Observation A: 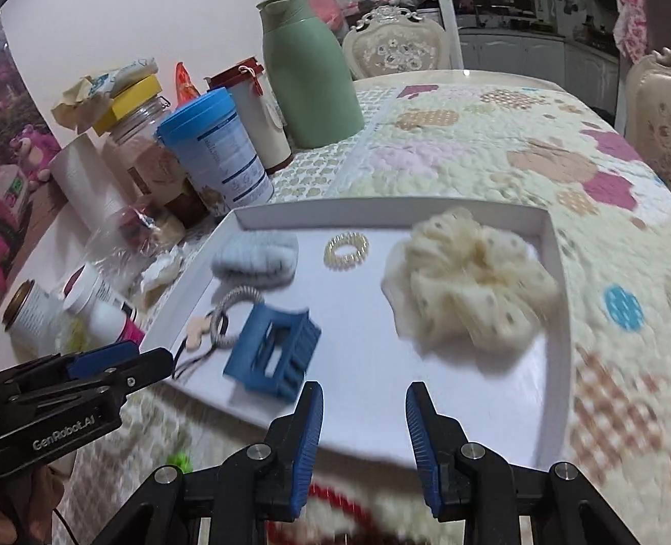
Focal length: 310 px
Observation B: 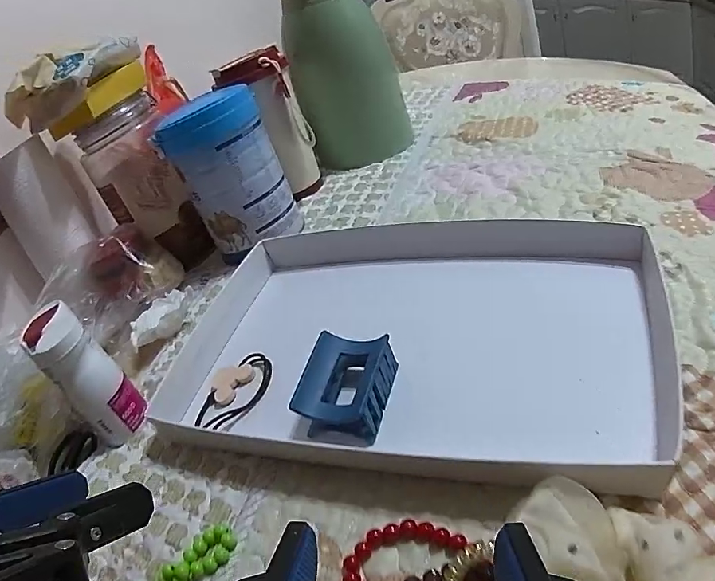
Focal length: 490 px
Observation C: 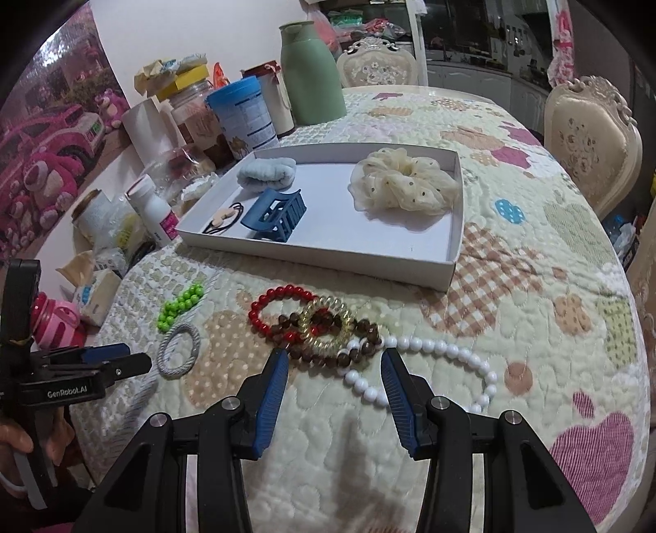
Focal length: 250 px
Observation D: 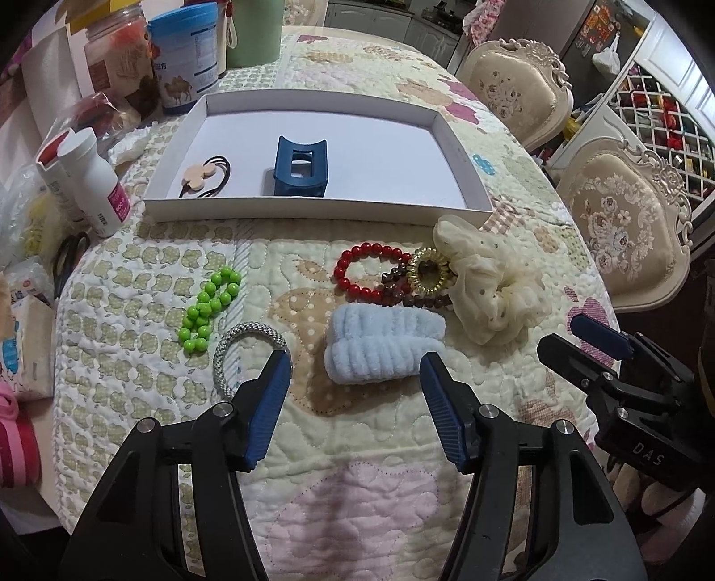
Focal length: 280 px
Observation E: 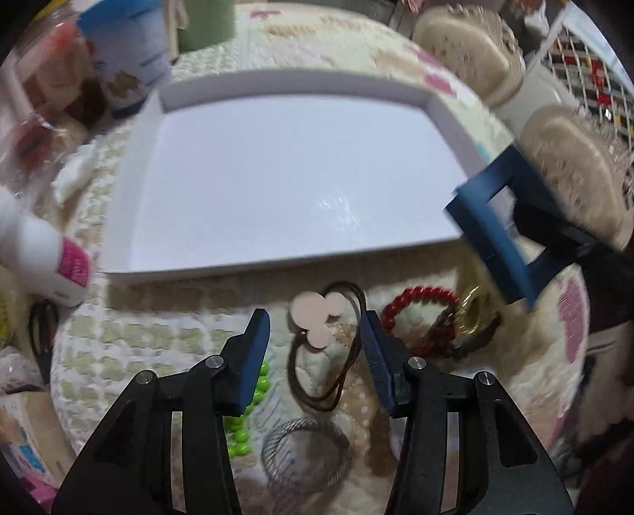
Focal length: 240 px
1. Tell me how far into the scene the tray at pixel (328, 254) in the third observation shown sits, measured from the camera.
209 mm.
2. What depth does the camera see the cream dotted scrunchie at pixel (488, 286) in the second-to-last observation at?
195 mm.
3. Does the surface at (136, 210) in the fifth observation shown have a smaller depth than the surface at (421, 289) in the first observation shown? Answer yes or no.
Yes.
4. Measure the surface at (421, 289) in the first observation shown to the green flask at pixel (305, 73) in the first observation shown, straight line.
396 mm.
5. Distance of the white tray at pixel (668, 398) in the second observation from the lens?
221 mm.
